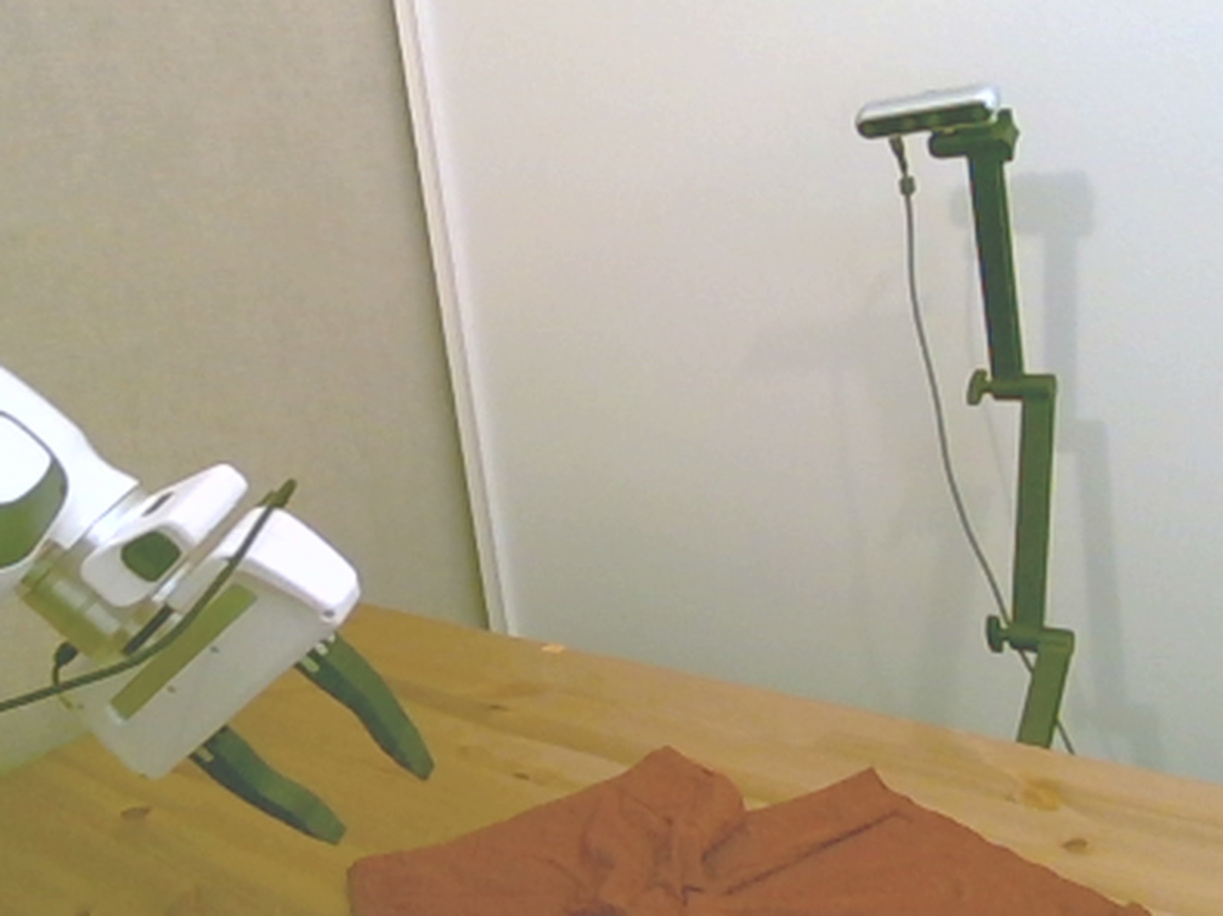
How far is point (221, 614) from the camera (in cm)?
64.8
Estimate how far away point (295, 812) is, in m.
0.712
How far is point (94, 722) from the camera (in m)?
0.700
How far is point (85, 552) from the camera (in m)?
0.624
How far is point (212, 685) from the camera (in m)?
0.670
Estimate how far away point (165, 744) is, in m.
0.697
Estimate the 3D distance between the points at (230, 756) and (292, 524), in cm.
15.6
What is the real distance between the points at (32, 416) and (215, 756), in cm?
22.1
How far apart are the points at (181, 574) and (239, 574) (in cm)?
3.0
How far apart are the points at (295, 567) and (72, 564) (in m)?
0.115
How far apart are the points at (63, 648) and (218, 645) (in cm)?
10.8
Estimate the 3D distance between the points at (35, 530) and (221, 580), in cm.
10.5
